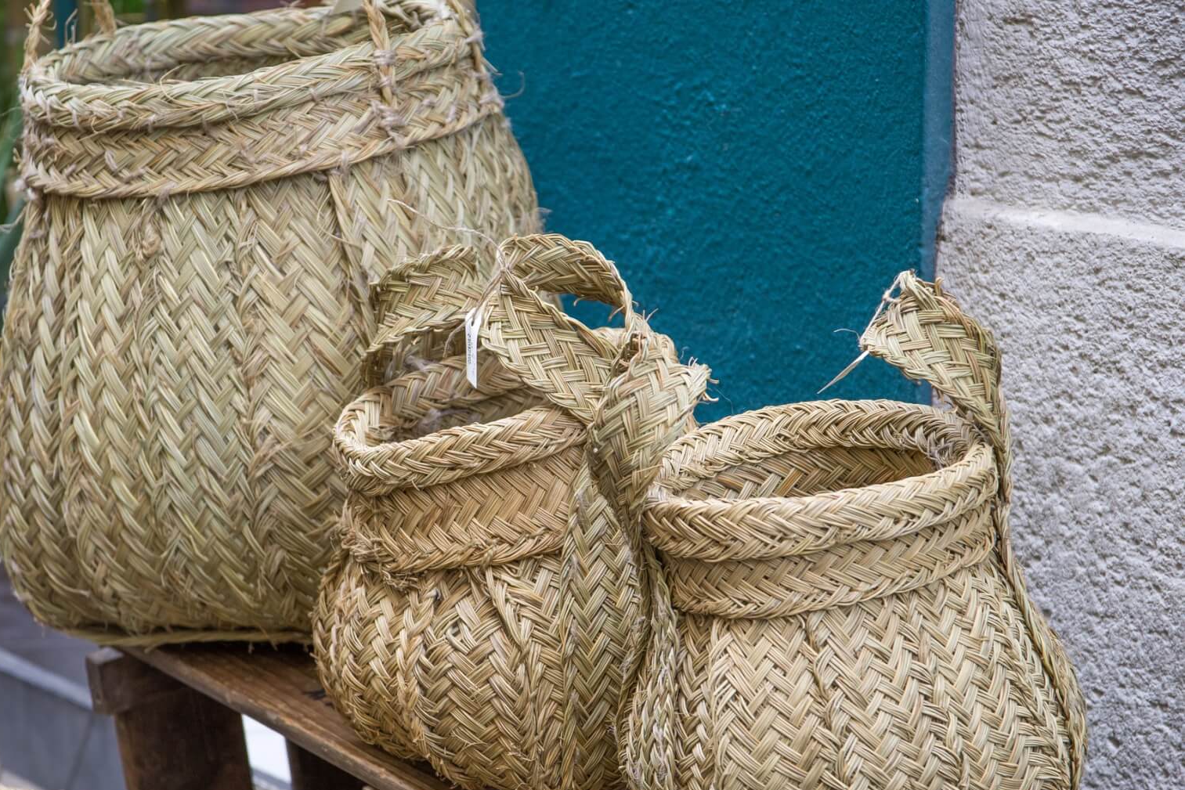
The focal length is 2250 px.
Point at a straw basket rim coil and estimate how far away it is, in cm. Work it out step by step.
Pixel: (821, 509)
Edge pixels: (644, 511), (994, 458)
Span in the image = sqrt((994 - 644)^2 + (511 - 458)^2) = 354 px
True span ≈ 16.1 cm
Distance from the camera = focal length * true span / span in the image = 2250 * 16.1 / 354 = 102.3 cm
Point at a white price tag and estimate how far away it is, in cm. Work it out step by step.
Pixel: (471, 345)
Edge pixels: (471, 386), (473, 309)
Span in the image = sqrt((473 - 471)^2 + (386 - 309)^2) = 77 px
True span ≈ 3.9 cm
Distance from the camera = focal length * true span / span in the image = 2250 * 3.9 / 77 = 114.0 cm
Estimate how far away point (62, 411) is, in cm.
132.4
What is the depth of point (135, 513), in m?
1.307
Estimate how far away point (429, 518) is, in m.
1.166
